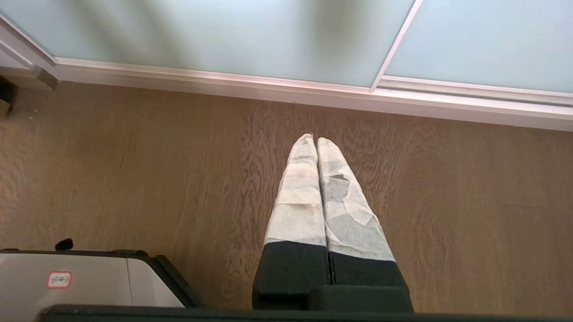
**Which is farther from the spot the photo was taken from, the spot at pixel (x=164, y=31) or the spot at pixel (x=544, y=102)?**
It's the spot at pixel (x=544, y=102).

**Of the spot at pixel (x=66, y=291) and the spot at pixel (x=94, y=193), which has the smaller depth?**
Should be the spot at pixel (x=66, y=291).

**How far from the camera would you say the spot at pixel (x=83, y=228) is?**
I'd estimate 71.7 centimeters.

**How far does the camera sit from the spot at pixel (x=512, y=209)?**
That's 77.6 centimeters.

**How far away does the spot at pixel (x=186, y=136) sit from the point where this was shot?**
79.9 centimeters from the camera.

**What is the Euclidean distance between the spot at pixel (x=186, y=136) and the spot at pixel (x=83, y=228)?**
The distance is about 34.3 centimeters.

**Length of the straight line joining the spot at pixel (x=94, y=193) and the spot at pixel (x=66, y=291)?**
Somewhere around 37.1 centimeters.

